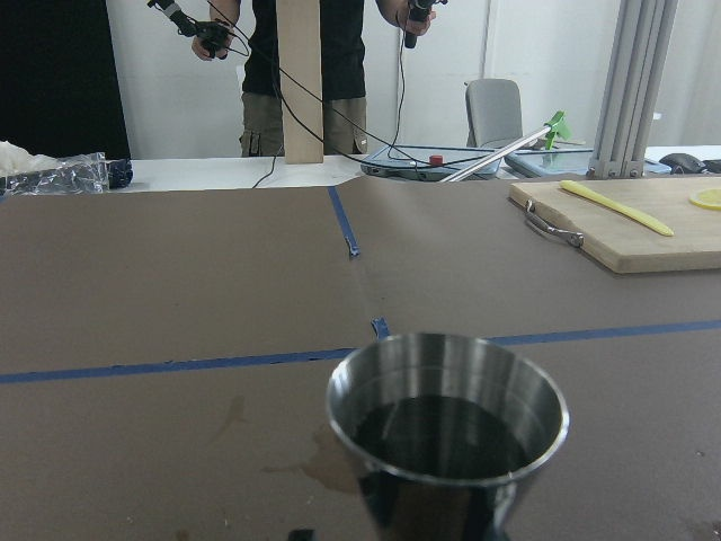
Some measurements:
> Compared with the point at (603, 220), is the point at (596, 153) closer to the camera? Reply YES or NO.
NO.
> Depth estimate for the point at (515, 53), please. No need to be exact. Tell me briefly.
255 cm from the camera.
> I'd like to know which is nearer the camera: the point at (177, 358) or the point at (139, 248). Answer in a sentence.
That would be the point at (177, 358).
> From the camera, how far is the point at (296, 113)? No need to be exact. Tell me briefly.
Looks like 121 cm.
